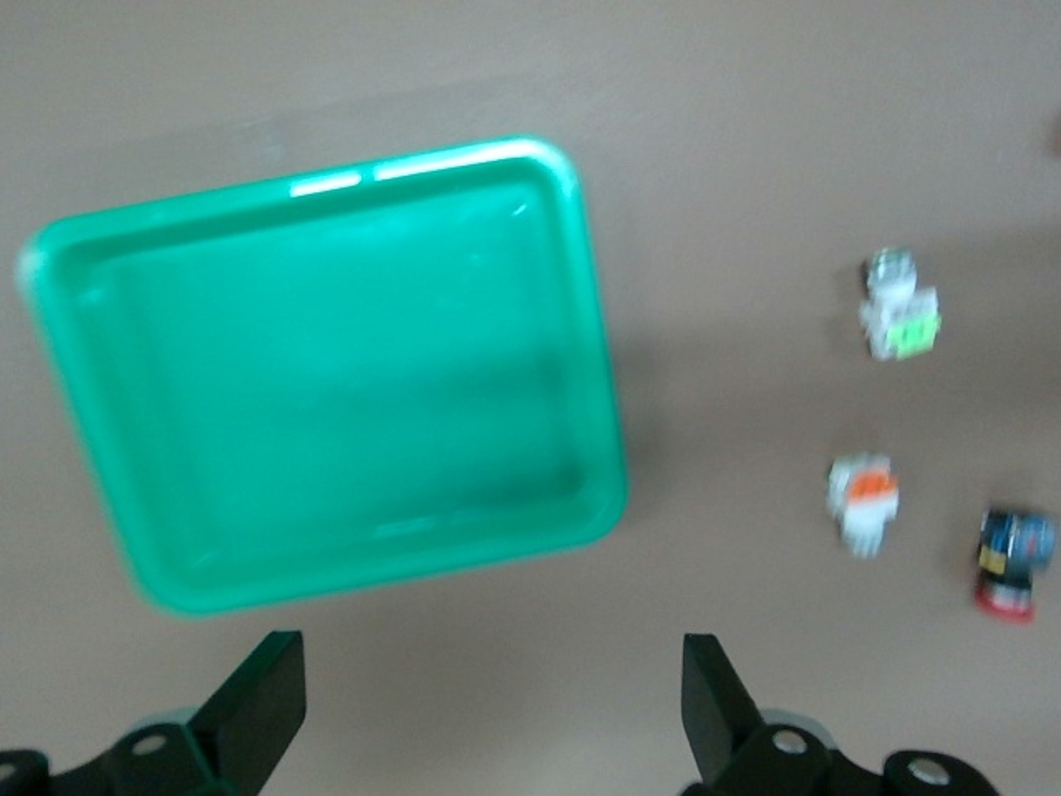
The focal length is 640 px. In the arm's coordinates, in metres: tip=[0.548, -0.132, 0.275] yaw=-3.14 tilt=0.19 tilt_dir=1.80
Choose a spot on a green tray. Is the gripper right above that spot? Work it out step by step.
Green tray: pixel (337, 373)
Going straight down, the gripper lands at: (501, 385)
Error right in the image ≈ -0.110 m
Error up in the image ≈ 0.011 m
Image right, in the arm's axes = (cos(yaw), sin(yaw)) = (cos(-3.14), sin(-3.14)) = (-1.000, -0.002)
Image up, in the arm's axes = (-sin(yaw), cos(yaw)) = (0.002, -1.000)
Move = error right × image right + error up × image up = -0.110 × (-1.000, -0.002) + 0.011 × (0.002, -1.000) = (0.110, -0.011) m
Goal = tip + move = (0.548, -0.132) + (0.110, -0.011) = (0.658, -0.143) m
Distance to move = √(0.110² + (-0.011)²) = 0.111 m
Lined up (within 0.02 m)? 0.111 ≥ 0.02, so no
